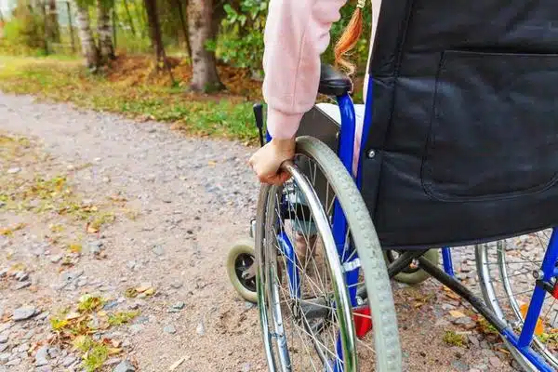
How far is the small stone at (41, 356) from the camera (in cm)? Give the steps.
Endpoints: (41, 346), (41, 365)
Actual size ≈ 7.3 cm
Apparent size = 365 - 346 = 19 px
Focal length ≈ 470 px
Depth = focal length * actual size / apparent size = 470 * 7.3 / 19 = 180.6 cm
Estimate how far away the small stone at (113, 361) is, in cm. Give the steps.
Endpoints: (106, 365), (120, 358)
Actual size ≈ 6.0 cm
Apparent size = sqrt((120 - 106)^2 + (365 - 358)^2) = 16 px
Depth = focal length * actual size / apparent size = 470 * 6.0 / 16 = 176.2 cm
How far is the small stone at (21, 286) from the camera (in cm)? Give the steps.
Endpoints: (14, 287), (31, 283)
Actual size ≈ 8.2 cm
Apparent size = sqrt((31 - 14)^2 + (287 - 283)^2) = 17 px
Depth = focal length * actual size / apparent size = 470 * 8.2 / 17 = 226.7 cm
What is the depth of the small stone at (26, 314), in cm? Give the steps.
Endpoints: (11, 318), (37, 308)
Actual size ≈ 11.9 cm
Apparent size = sqrt((37 - 11)^2 + (318 - 308)^2) = 28 px
Depth = focal length * actual size / apparent size = 470 * 11.9 / 28 = 199.8 cm
